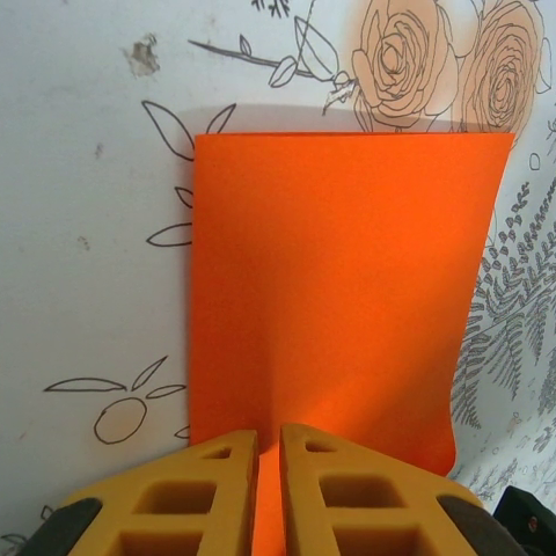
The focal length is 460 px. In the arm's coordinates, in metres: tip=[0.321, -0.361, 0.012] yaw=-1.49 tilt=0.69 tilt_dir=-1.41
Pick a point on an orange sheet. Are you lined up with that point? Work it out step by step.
Orange sheet: at (338, 242)
Spot straight below the gripper: (261, 443)
Gap right in the image ≈ 0.019 m
Gap up in the image ≈ 0.040 m
Image right, in the arm's axes = (cos(yaw), sin(yaw)) = (cos(-1.49), sin(-1.49)) = (0.081, -0.997)
Image up, in the arm's axes = (-sin(yaw), cos(yaw)) = (0.997, 0.081)
Move = gap right * image right + gap up * image up = 0.019 * (0.081, -0.997) + 0.040 * (0.997, 0.081) = (0.041, -0.016) m
Goal = tip + move = (0.321, -0.361) + (0.041, -0.016) = (0.362, -0.377) m
Distance to move = sqrt(0.041^2 + (-0.016)^2) = 0.044 m
Lined up (within 0.02 m)? 0.044 >= 0.02, so no
